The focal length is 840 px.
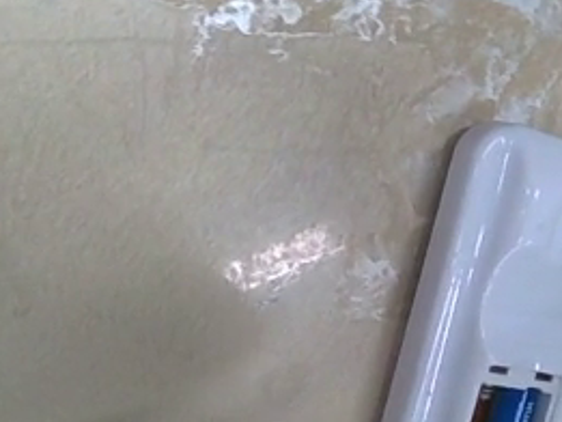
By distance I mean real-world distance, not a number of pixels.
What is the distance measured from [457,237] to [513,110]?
0.041m

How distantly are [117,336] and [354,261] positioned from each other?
5.6cm

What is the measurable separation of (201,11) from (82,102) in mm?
30

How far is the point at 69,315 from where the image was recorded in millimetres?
179

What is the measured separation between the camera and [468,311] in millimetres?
185

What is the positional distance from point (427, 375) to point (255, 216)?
0.175ft

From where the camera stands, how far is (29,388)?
179 mm

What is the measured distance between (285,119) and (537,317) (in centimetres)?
7.4

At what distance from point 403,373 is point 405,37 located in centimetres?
7.8

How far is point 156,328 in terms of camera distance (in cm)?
18.5

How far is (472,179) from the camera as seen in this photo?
183 millimetres

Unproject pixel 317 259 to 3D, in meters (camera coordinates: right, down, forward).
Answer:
(0.009, 0.011, 0.194)

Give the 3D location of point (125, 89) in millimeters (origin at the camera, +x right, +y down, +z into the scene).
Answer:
(-30, -24, 177)

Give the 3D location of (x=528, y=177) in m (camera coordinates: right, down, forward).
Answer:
(0.056, -0.008, 0.187)

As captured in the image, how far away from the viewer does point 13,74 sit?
171 millimetres

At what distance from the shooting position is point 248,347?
19.2 centimetres

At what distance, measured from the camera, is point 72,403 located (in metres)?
0.181

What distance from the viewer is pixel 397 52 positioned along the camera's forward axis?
19.3cm
